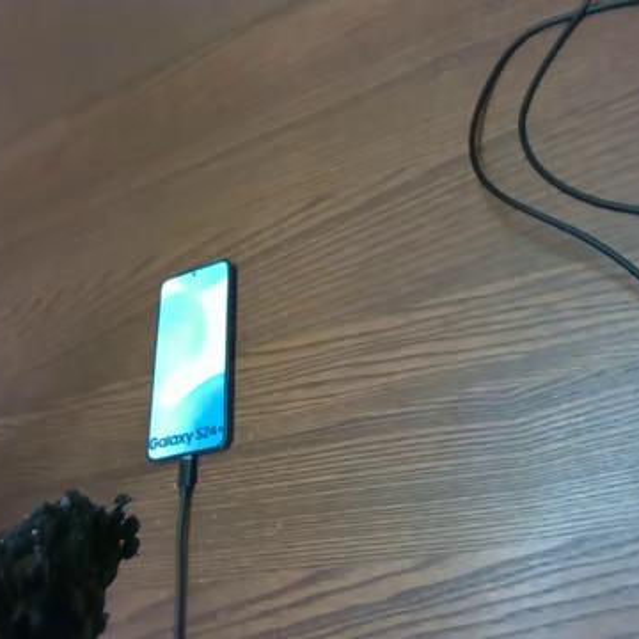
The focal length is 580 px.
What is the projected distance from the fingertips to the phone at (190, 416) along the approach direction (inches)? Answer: 11 in.
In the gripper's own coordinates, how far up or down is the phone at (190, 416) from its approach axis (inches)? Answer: Go 7 in down.
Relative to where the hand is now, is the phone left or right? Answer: Left, judging by the image.
